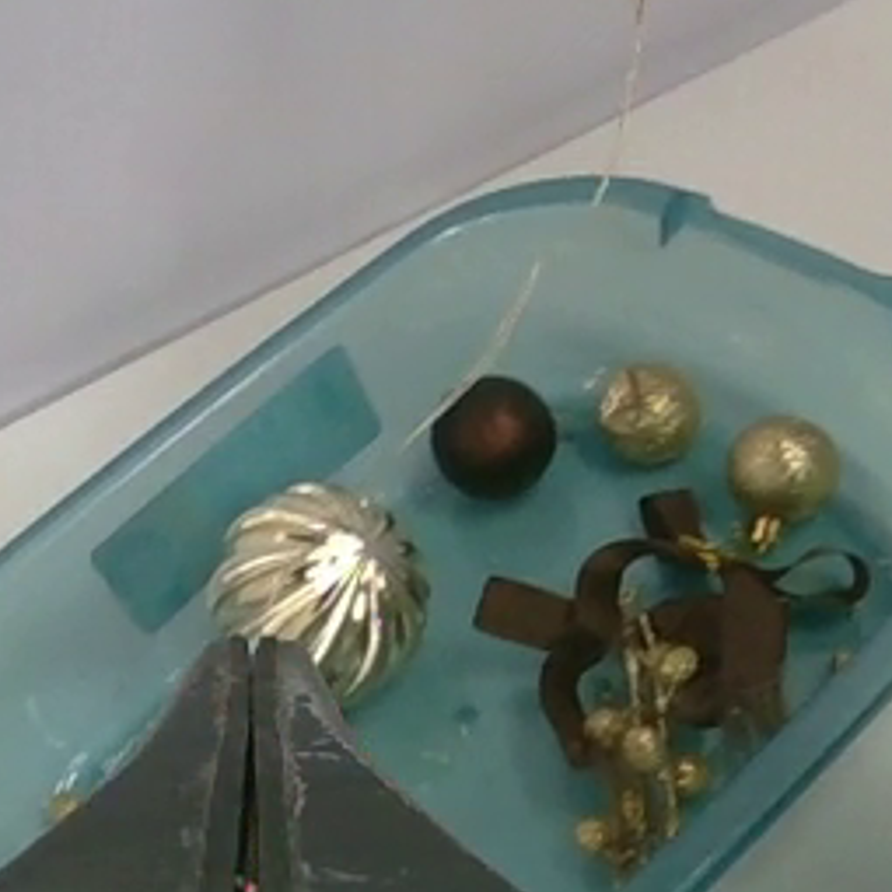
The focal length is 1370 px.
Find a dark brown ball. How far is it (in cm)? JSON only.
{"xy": [487, 439], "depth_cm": 50.9}
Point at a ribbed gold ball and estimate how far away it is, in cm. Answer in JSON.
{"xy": [652, 411], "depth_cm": 50.9}
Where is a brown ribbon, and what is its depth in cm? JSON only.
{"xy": [736, 624], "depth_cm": 44.1}
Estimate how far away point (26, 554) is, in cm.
48.1
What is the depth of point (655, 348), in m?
0.524
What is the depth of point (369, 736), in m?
0.482
